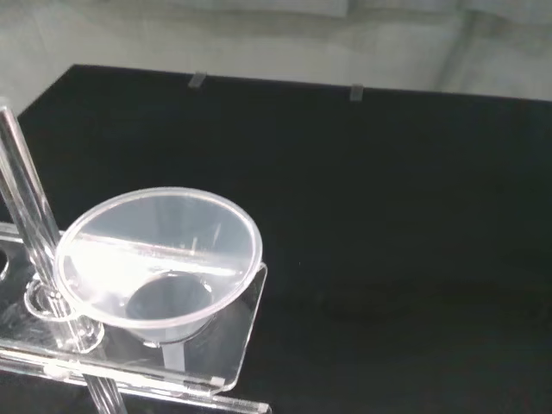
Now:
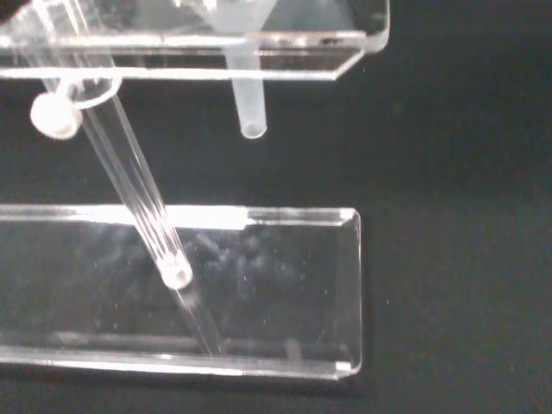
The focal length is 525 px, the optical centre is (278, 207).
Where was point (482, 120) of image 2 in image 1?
[369, 332]
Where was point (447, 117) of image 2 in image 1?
[344, 326]
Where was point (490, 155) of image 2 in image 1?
[370, 362]
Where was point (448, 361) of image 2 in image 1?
out of view
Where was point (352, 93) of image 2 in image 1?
[279, 297]
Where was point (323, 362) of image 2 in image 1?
out of view
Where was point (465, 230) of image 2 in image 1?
out of view
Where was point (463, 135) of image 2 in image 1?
[354, 343]
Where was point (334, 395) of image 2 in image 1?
out of view
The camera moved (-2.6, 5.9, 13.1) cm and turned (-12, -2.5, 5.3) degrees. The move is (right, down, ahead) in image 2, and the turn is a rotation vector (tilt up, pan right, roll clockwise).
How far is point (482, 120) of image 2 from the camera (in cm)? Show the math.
Same point in image 1: (369, 332)
Lens distortion: small
With the camera's turn undone = (369, 332) rotated by (12, 2.5, -5.3) degrees = (396, 211)
Shift in y = 211 - 120 = 91 px
Pixels from centre = 211 - 207 = 4 px
Depth = (focal length × move down - pixels from centre × move ahead) / shift = (525 × 5.9 - 4 × 13.1) / 91 = (3097.5 - 52.4) / 91 = 3045.1 / 91 = 33.5 cm
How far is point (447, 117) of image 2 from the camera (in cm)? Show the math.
Same point in image 1: (344, 326)
Lens distortion: small
With the camera's turn undone = (344, 326) rotated by (12, 2.5, -5.3) degrees = (371, 207)
Shift in y = 207 - 117 = 90 px
Pixels from centre = 207 - 207 = 0 px
Depth = (focal length × move down - pixels from centre × move ahead) / shift = (525 × 5.9 - 0 × 13.1) / 90 = (3097.5 - 0) / 90 = 3097.5 / 90 = 34.4 cm
